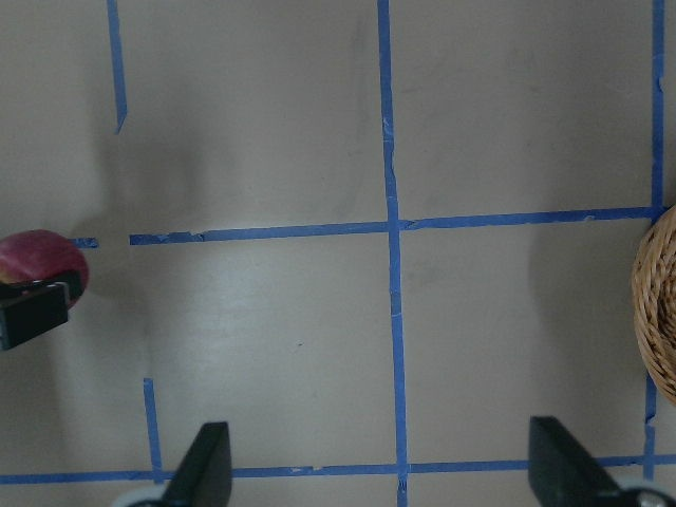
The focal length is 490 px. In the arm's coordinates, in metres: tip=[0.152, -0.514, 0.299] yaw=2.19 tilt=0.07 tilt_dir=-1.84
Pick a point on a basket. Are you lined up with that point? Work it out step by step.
Basket: pixel (653, 274)
Spot straight below the gripper: (368, 296)
Gap right in the image ~ 0.216 m
Gap up in the image ~ 0.024 m
Image right, in the arm's axes = (cos(yaw), sin(yaw)) = (cos(2.19), sin(2.19)) = (-0.580, 0.814)
Image up, in the arm's axes = (-sin(yaw), cos(yaw)) = (-0.814, -0.580)
Move = gap right * image right + gap up * image up = 0.216 * (-0.580, 0.814) + 0.024 * (-0.814, -0.580) = (-0.145, 0.162) m
Target = tip + move = (0.152, -0.514) + (-0.145, 0.162) = (0.007, -0.352) m
Length of the move = sqrt((-0.145)**2 + 0.162**2) = 0.217 m
Lined up (within 0.02 m)? 0.217 >= 0.02, so no
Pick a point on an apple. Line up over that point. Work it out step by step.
Apple: pixel (34, 256)
Spot straight below the gripper: (368, 296)
Gap right in the image ~ -0.256 m
Gap up in the image ~ 0.050 m
Image right, in the arm's axes = (cos(yaw), sin(yaw)) = (cos(2.19), sin(2.19)) = (-0.580, 0.814)
Image up, in the arm's axes = (-sin(yaw), cos(yaw)) = (-0.814, -0.580)
Move = gap right * image right + gap up * image up = -0.256 * (-0.580, 0.814) + 0.050 * (-0.814, -0.580) = (0.108, -0.237) m
Target = tip + move = (0.152, -0.514) + (0.108, -0.237) = (0.260, -0.751) m
Length of the move = sqrt(0.108**2 + (-0.237)**2) = 0.260 m
Lined up before the move (within 0.02 m)? 0.260 >= 0.02, so no
